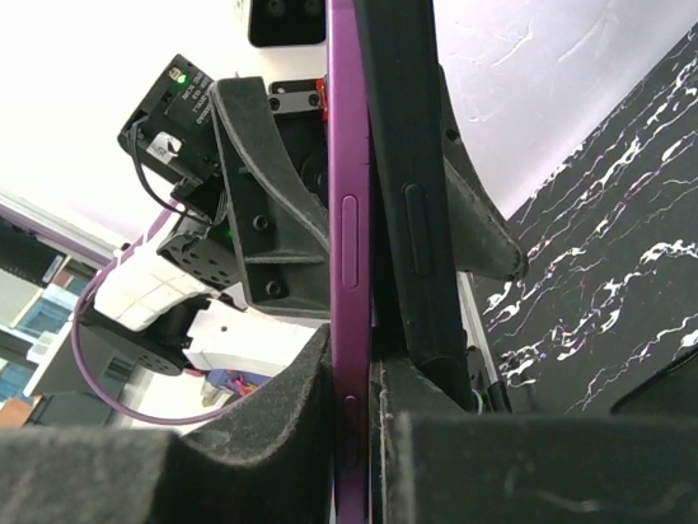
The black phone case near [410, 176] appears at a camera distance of 99 mm.
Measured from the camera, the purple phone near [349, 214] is 100 mm away.
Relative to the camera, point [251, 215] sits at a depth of 239 mm.
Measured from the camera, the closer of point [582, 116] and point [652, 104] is point [652, 104].
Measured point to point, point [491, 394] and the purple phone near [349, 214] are 543 mm apart.
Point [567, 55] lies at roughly 667 mm from the camera.
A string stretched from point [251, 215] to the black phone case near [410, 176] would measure 150 mm.
